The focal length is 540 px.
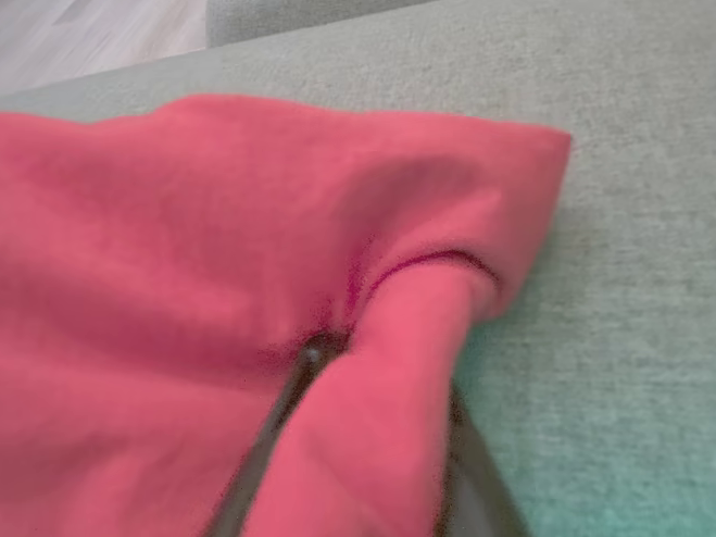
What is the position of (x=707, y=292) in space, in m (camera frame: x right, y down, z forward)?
(0.064, 0.004, 0.097)

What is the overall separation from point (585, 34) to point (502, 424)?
13.8 cm

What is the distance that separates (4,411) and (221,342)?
0.041 m

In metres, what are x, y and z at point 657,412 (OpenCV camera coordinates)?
(0.049, 0.024, 0.085)

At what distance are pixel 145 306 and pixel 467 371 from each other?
0.206 feet

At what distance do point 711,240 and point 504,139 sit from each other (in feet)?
0.148

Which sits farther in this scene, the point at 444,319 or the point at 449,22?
the point at 449,22

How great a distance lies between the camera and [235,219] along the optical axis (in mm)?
103

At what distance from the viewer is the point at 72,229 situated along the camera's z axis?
0.110m

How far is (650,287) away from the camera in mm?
100

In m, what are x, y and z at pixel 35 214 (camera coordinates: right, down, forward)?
(-0.066, -0.011, 0.111)

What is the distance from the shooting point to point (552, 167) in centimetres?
11.0

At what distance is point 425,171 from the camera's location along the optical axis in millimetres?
99

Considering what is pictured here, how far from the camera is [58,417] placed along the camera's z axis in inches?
3.72

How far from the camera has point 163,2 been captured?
54.02 inches

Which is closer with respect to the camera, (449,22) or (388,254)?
(388,254)

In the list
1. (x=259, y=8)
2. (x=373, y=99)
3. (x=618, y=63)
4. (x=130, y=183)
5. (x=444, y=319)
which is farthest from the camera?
(x=259, y=8)

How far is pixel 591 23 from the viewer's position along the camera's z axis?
0.584ft

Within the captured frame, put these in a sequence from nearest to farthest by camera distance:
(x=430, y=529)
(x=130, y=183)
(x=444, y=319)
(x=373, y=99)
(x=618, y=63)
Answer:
1. (x=430, y=529)
2. (x=444, y=319)
3. (x=130, y=183)
4. (x=618, y=63)
5. (x=373, y=99)

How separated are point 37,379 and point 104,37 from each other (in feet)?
4.858

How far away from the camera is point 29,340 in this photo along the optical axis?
0.104 metres

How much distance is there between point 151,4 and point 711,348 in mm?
1574

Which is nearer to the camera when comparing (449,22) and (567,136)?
(567,136)
